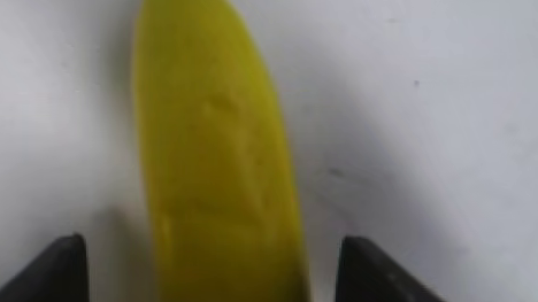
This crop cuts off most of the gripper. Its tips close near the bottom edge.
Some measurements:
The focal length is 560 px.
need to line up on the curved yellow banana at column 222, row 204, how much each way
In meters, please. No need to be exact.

Right by 0.00 m; up by 0.02 m.

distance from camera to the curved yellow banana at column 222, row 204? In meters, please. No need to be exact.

0.11 m.

